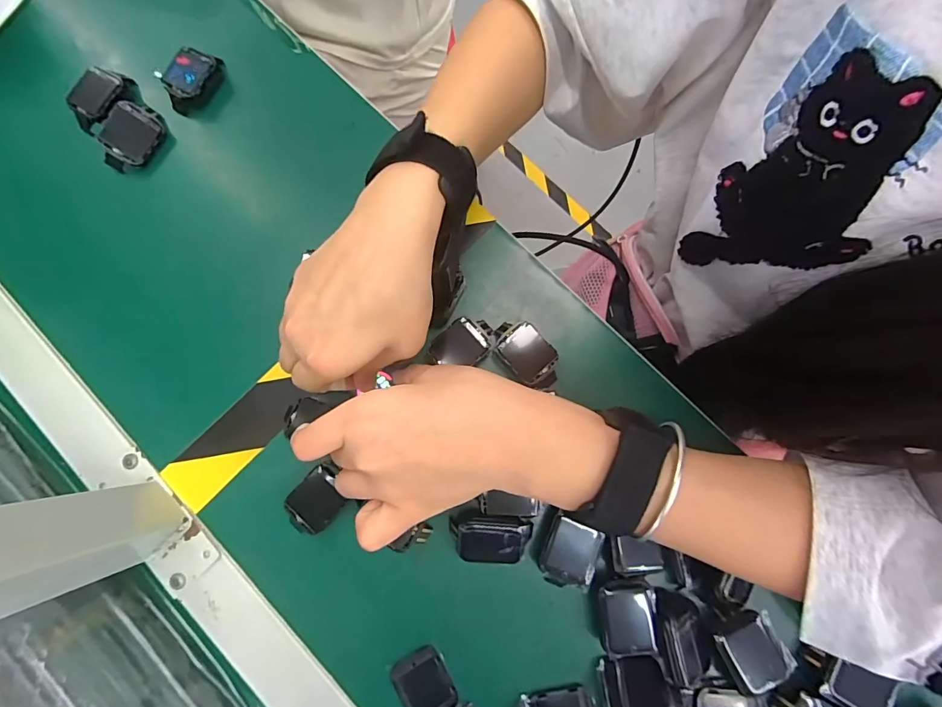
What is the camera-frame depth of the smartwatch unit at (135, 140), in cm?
34.0
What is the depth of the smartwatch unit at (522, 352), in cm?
31.2
